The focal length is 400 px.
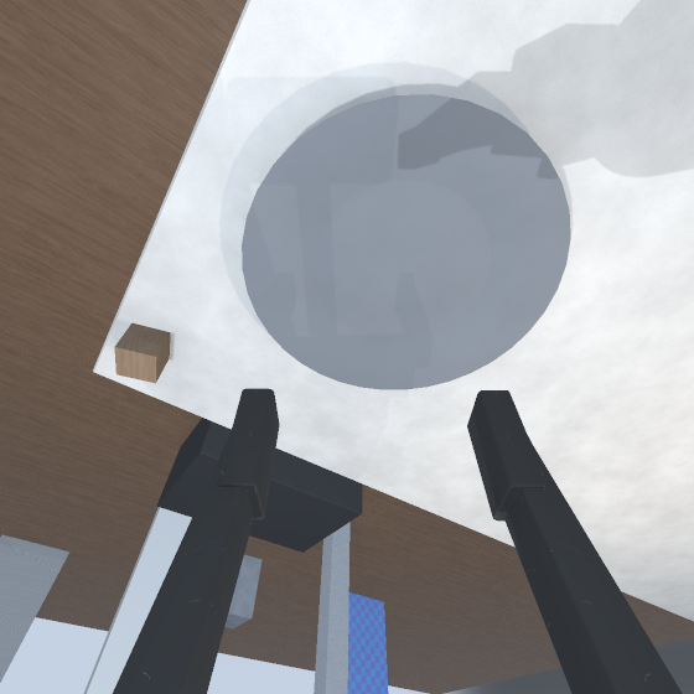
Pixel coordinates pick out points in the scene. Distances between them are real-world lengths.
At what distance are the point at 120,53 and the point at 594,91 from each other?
0.998 meters

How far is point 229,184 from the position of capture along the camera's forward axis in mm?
287

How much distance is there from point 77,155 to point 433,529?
2.220m

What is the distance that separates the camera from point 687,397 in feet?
1.372

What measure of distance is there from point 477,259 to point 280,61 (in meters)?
0.192

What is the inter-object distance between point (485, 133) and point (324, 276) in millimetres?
152

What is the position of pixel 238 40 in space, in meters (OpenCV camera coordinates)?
(-0.063, -0.180, 0.234)

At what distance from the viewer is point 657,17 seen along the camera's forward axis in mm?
224

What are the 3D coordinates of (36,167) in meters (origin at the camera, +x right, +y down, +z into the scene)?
(-0.783, -0.452, 1.010)

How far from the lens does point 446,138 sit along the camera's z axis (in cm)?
25.4

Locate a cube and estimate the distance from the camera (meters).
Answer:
(143, 352), 0.348 meters

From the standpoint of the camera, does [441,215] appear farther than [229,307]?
No

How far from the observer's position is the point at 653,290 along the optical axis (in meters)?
0.337

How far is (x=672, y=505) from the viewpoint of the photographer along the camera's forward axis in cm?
55.5

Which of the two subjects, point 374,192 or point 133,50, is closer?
point 374,192

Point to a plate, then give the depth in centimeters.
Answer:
[405, 242], 30.9 centimeters

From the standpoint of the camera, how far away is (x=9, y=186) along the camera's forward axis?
1.041 metres

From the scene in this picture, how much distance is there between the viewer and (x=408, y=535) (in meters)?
2.249

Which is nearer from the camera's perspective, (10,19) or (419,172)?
(419,172)
